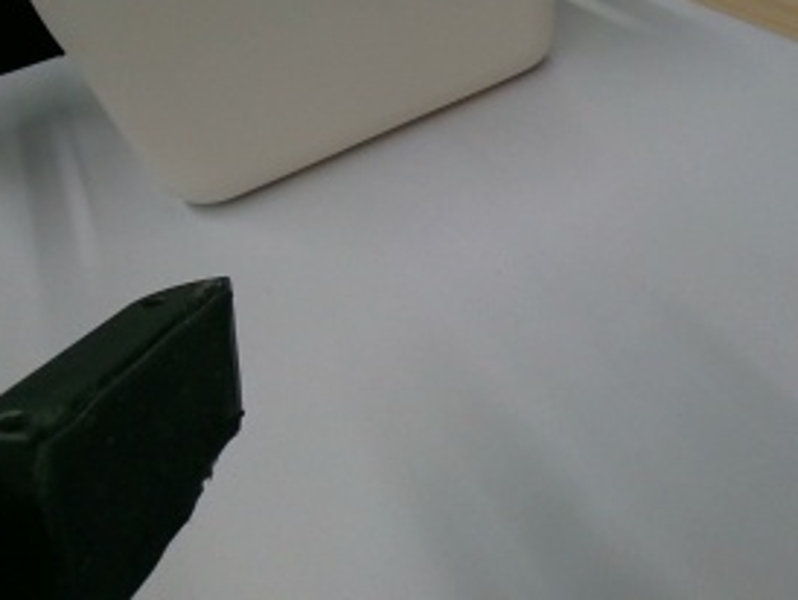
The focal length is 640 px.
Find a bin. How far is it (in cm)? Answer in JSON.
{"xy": [275, 33], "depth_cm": 28.4}
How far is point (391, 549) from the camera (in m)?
0.198
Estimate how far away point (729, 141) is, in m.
0.319
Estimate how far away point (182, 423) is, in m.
0.075
